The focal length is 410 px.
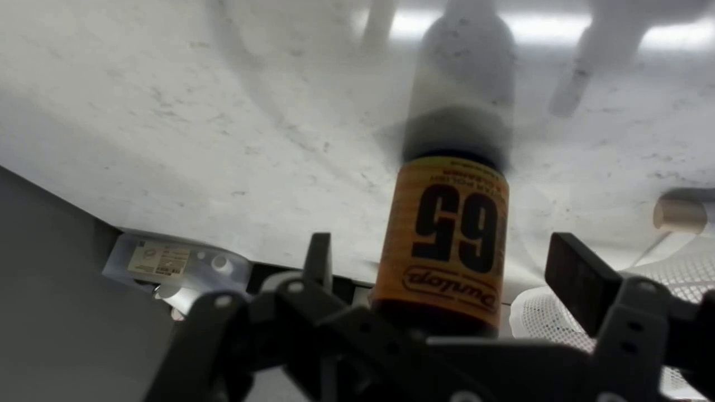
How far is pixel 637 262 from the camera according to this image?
234mm

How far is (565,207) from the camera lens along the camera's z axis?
0.648 ft

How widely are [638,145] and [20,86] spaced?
0.903 ft

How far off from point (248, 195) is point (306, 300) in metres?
0.177

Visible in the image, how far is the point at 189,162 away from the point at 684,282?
0.286 m

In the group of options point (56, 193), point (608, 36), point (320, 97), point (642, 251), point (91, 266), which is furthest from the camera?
point (91, 266)

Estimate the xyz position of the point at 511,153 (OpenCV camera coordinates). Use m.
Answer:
(0.062, -0.019, 0.167)

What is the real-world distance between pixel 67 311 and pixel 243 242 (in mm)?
206

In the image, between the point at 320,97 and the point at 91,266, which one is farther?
the point at 91,266

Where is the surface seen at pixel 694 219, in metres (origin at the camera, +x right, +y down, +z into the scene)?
(0.139, 0.008, 0.170)

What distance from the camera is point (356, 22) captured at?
0.405ft

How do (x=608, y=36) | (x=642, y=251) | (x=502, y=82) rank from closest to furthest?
(x=608, y=36)
(x=502, y=82)
(x=642, y=251)

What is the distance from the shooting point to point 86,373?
45.4 cm

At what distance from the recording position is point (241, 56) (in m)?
0.148

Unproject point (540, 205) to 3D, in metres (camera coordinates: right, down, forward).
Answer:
(0.088, 0.002, 0.200)

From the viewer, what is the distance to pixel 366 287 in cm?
45.1

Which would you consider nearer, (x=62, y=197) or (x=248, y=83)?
(x=248, y=83)

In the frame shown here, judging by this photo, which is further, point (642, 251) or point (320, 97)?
point (642, 251)

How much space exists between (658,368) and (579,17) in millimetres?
85

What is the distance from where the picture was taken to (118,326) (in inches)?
19.47

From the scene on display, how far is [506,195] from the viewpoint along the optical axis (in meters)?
0.175

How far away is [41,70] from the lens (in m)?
0.185
